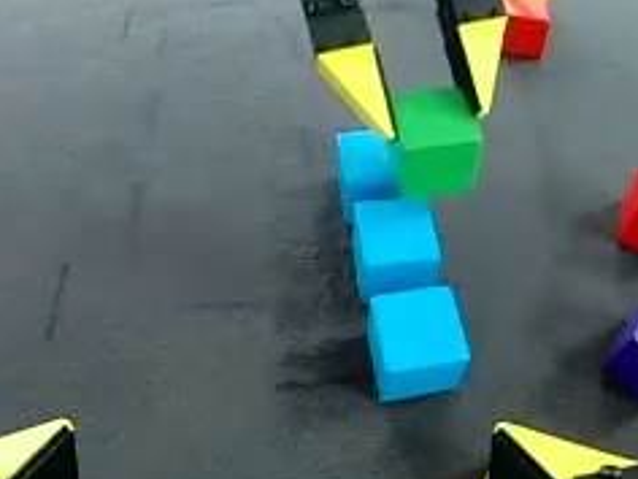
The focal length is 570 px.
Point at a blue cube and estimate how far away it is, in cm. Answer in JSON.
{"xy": [420, 347], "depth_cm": 18.9}
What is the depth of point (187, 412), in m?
0.21
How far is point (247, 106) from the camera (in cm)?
31.2
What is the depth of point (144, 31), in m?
0.37
